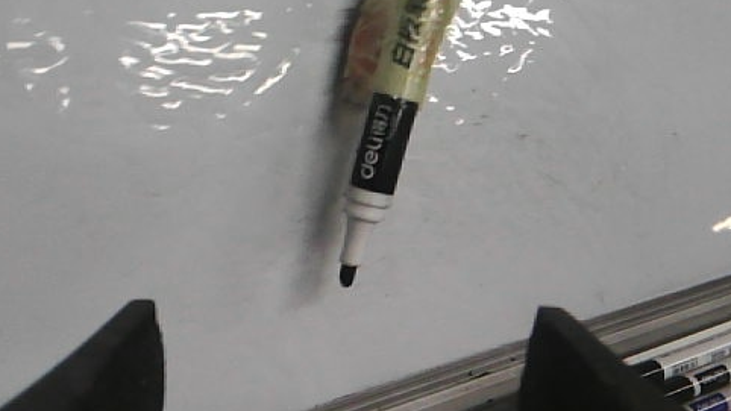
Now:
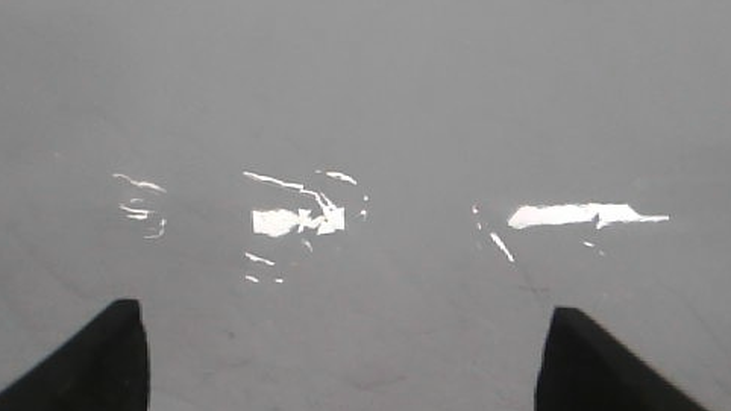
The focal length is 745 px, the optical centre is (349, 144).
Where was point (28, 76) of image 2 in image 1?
out of view
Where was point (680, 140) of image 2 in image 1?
out of view
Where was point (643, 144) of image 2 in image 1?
out of view
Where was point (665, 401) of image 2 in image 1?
on the gripper
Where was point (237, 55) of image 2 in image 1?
out of view
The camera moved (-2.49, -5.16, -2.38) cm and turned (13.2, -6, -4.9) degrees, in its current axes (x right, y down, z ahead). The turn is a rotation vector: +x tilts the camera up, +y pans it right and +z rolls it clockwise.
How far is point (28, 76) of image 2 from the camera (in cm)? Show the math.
In image 1: out of view, so can't triangulate
Depth ≈ 20.9 cm
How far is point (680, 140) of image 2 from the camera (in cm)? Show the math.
In image 1: out of view, so can't triangulate
Depth ≈ 27.7 cm
